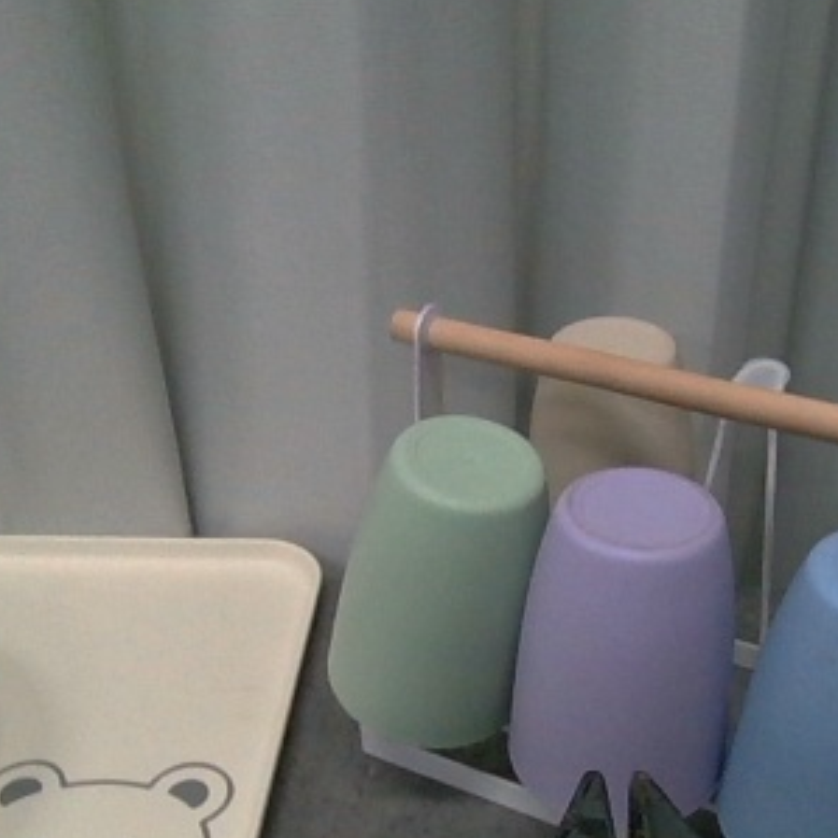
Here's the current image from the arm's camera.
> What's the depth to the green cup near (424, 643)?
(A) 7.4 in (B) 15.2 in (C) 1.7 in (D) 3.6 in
(B) 15.2 in
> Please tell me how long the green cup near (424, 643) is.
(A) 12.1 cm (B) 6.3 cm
(A) 12.1 cm
